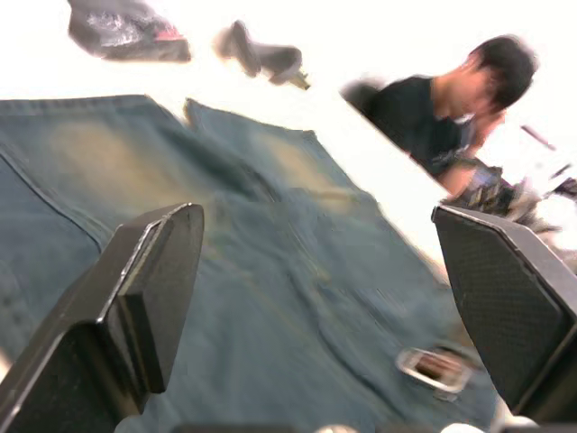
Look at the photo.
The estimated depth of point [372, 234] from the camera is 19.0 inches.
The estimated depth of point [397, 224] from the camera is 21.8 inches.
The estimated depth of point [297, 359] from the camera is 10.6 inches.
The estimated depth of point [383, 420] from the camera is 10.6 inches.
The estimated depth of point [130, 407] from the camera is 2.6 inches.
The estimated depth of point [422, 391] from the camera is 12.0 inches.
